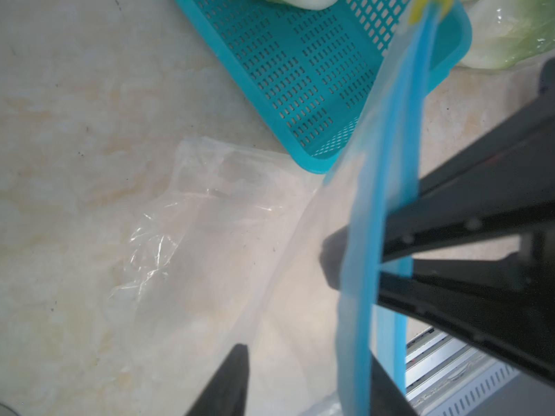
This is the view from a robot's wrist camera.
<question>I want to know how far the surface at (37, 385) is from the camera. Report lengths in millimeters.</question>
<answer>The distance between the lens and the surface at (37, 385) is 260 millimeters.</answer>
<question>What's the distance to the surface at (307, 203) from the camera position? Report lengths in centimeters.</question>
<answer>Along the camera's viewing axis, the surface at (307, 203) is 32.2 centimeters out.</answer>
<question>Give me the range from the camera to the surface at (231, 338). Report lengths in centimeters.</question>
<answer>The surface at (231, 338) has a depth from the camera of 29.1 centimeters.</answer>
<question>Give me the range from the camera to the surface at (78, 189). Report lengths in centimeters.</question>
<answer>Measured from the camera, the surface at (78, 189) is 28.6 centimeters away.</answer>
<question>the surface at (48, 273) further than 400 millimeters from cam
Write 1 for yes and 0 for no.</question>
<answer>0</answer>
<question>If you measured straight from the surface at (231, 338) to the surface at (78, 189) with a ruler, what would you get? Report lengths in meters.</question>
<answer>The segment joining the surface at (231, 338) and the surface at (78, 189) has a length of 0.244 meters.</answer>
